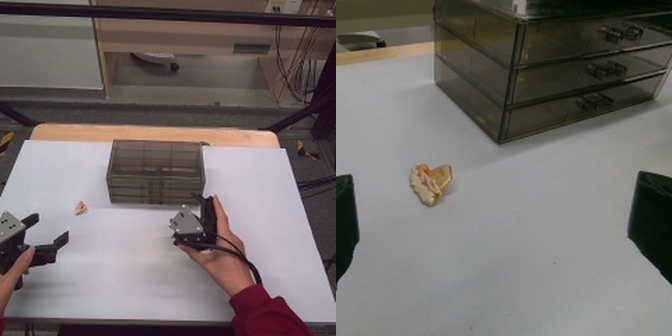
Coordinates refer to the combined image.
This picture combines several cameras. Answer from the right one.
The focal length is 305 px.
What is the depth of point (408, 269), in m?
0.18
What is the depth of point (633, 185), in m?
0.25
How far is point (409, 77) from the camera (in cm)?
36.5
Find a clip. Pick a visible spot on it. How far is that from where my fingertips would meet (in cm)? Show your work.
Where the fingertips would meet: pixel (486, 188), depth: about 11.4 cm
Clip: pixel (432, 184), depth: about 22.2 cm
Forward = object depth - fingertip depth = 22.2 - 11.4 = 10.8 cm
Right of the fingertips: about -3.1 cm
Down from the fingertips: about 0.4 cm
Distance = sqrt(forward^2 + right^2 + down^2) = sqrt(10.8^2 + (-3.1)^2 + 0.4^2) = 11.2 cm
